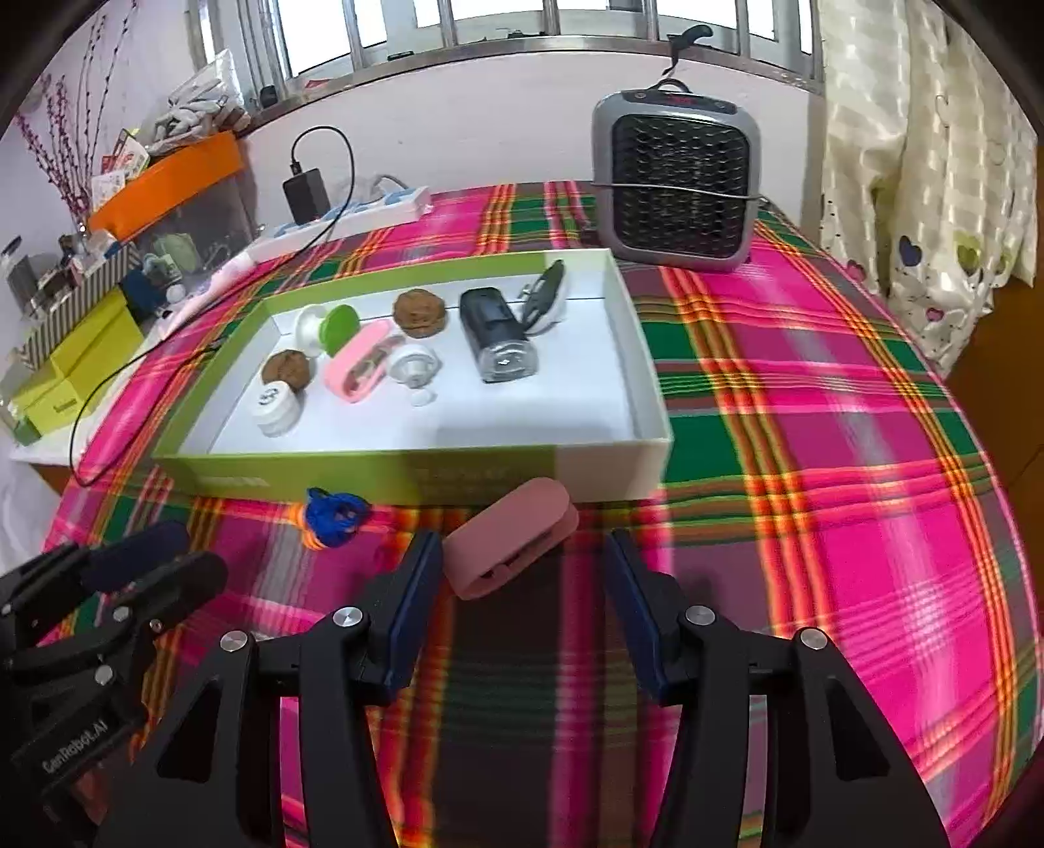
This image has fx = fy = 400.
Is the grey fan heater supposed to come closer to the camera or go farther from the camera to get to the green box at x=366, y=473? closer
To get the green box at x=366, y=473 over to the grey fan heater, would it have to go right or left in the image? right
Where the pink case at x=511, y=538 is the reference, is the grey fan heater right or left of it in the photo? right
